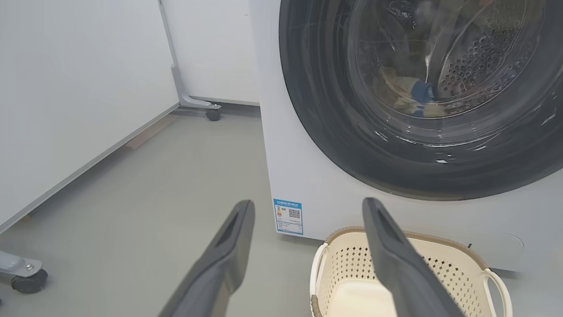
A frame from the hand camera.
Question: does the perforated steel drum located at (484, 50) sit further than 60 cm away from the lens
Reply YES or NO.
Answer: NO.

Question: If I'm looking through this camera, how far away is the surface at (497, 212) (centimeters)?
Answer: 45.6

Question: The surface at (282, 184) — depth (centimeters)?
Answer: 59.9

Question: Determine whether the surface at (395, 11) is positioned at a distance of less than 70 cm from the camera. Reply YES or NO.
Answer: YES.

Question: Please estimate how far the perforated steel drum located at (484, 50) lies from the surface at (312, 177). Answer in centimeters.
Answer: 35.2

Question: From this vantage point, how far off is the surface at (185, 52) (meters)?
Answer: 1.045

